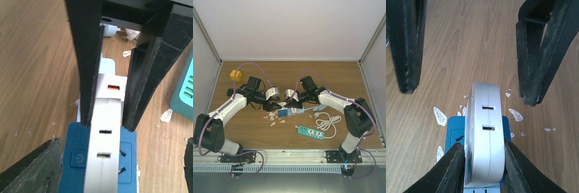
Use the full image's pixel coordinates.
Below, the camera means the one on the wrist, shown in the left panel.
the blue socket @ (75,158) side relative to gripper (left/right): left
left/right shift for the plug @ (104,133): 1.2 centimeters left
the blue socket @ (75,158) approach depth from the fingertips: 4.0 centimeters
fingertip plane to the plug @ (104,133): 3.0 centimeters
